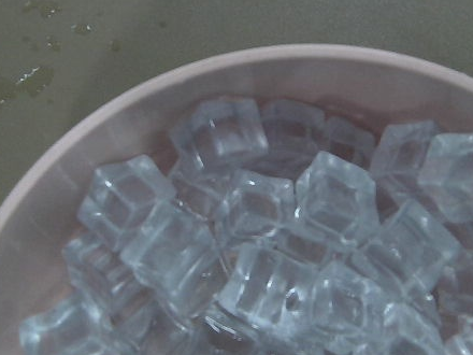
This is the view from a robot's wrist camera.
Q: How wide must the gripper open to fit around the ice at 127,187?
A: 30 mm.
